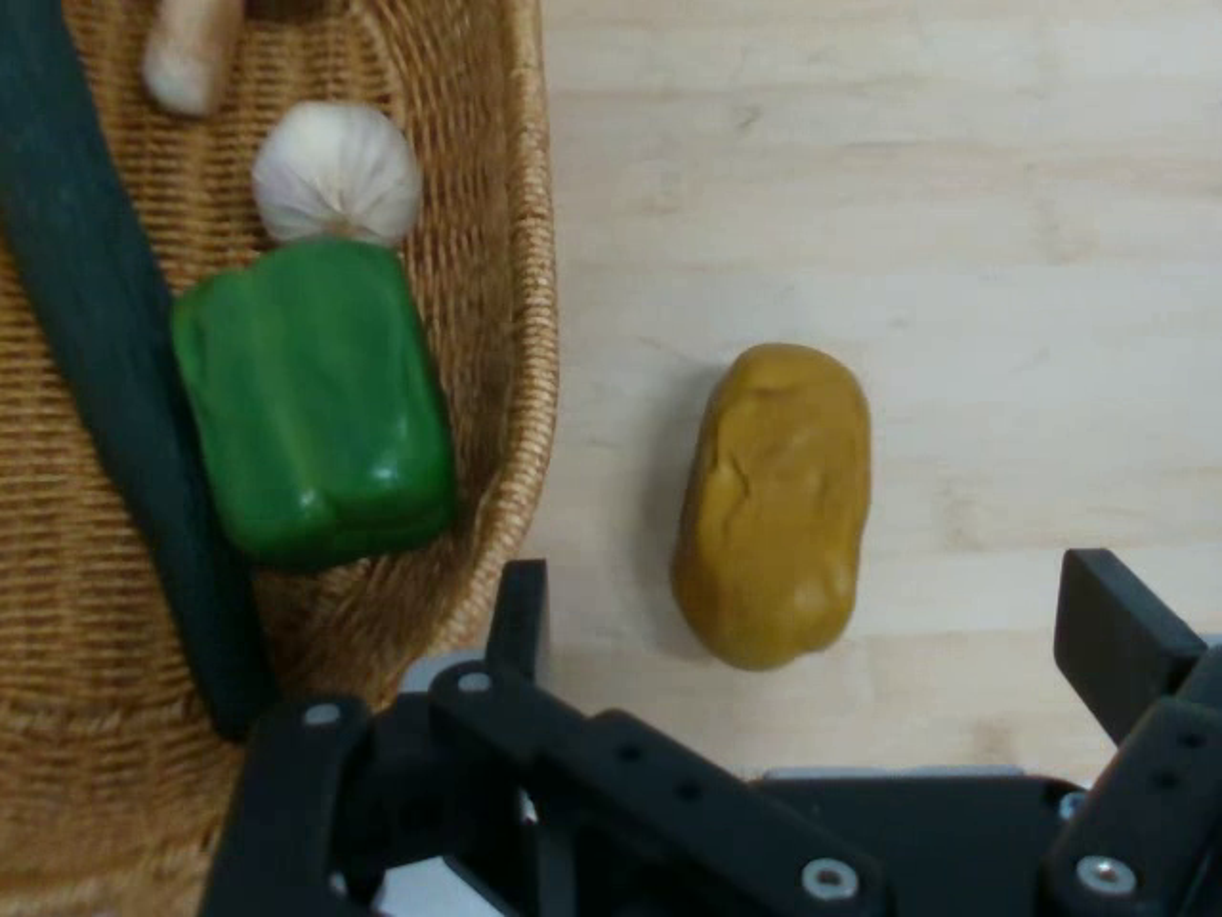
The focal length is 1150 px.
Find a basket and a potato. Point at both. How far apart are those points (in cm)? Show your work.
Basket: at (506, 287), depth: about 32.6 cm
Potato: at (774, 501), depth: about 31.0 cm
Difference in the image plane: about 9.5 cm
Depth difference = 32.6 - 31.0 = 1.6 cm
Total distance = sqrt(difference in the image plane^2 + depth difference^2) = sqrt(9.5^2 + 1.6^2) = 9.6 cm
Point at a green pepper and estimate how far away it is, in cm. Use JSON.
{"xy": [316, 400], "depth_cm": 29.2}
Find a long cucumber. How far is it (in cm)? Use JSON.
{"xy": [115, 365], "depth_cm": 31.5}
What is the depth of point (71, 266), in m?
0.319
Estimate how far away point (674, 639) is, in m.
0.350
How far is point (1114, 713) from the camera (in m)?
0.167
